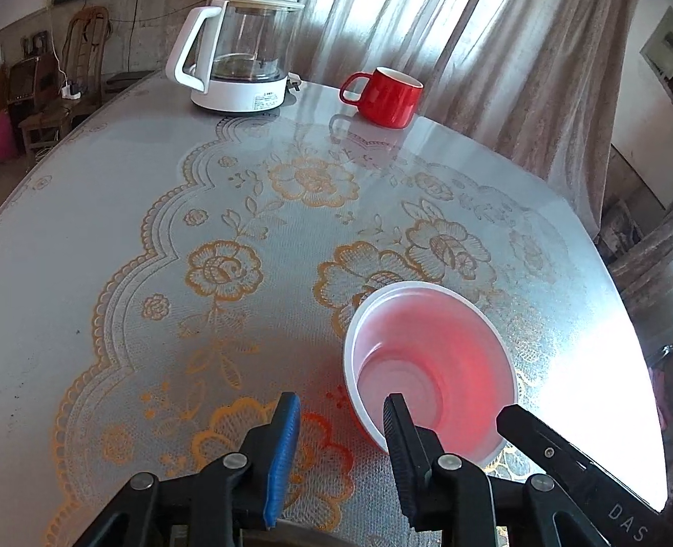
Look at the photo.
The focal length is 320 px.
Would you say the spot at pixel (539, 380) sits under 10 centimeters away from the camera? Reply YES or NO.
NO
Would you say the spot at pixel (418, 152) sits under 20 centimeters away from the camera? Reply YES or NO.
NO
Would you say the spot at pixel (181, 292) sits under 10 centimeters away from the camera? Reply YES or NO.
NO
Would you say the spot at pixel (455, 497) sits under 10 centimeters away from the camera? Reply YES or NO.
YES
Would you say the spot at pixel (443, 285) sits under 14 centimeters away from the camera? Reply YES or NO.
NO
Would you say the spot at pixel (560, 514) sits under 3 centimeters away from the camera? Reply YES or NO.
NO
